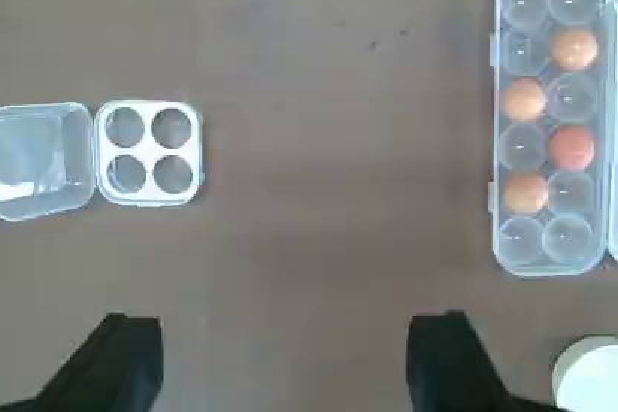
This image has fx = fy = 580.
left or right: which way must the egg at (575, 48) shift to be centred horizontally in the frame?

Left

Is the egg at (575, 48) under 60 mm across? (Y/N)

Y

